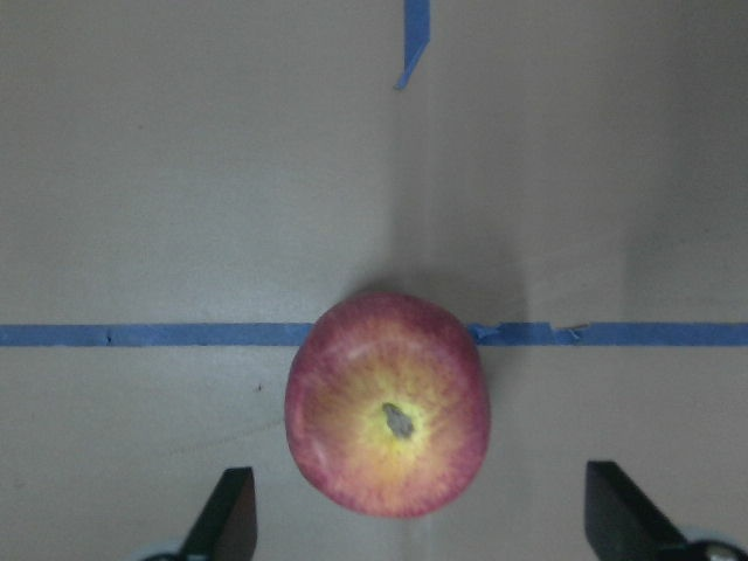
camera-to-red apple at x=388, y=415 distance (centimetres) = 17.0
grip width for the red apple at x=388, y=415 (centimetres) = 6.6
